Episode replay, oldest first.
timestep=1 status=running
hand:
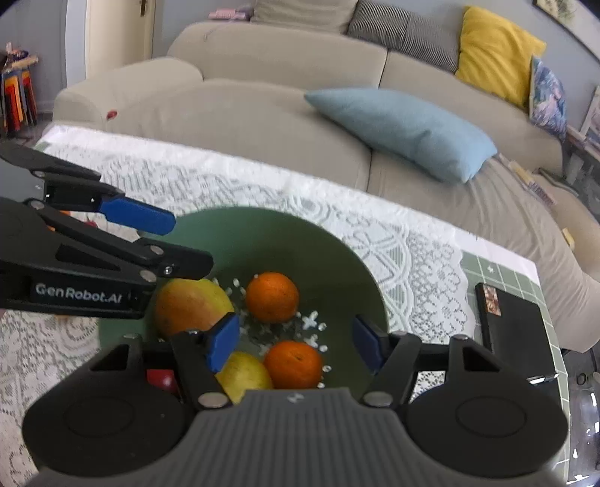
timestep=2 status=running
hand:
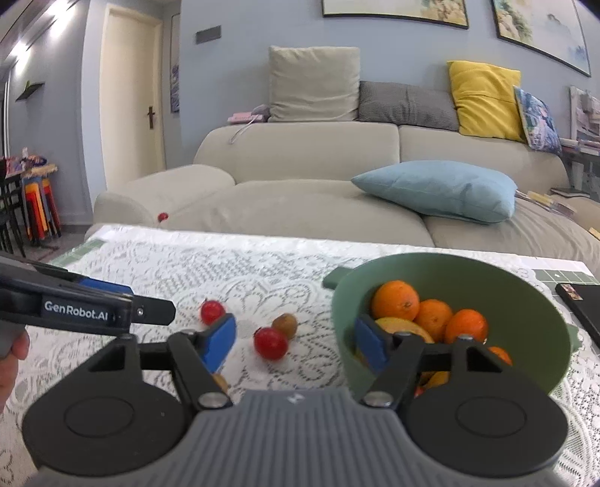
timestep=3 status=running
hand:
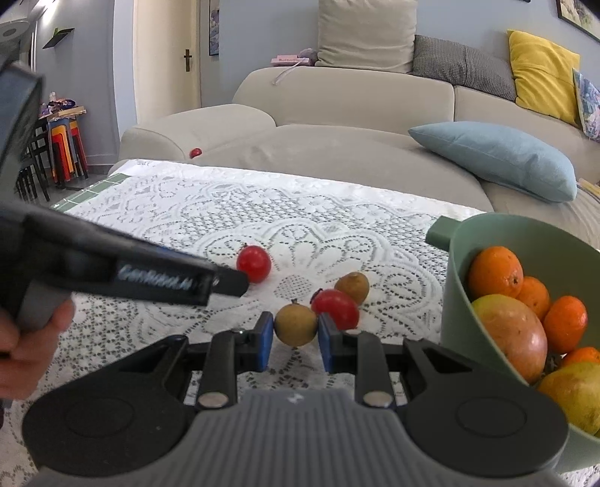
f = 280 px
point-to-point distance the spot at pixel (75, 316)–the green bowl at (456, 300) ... 28 cm.
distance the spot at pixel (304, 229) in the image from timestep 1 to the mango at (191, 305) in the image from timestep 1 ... 11 cm.
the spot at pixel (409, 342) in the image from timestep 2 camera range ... 9 cm.
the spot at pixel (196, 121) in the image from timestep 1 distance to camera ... 58 cm.
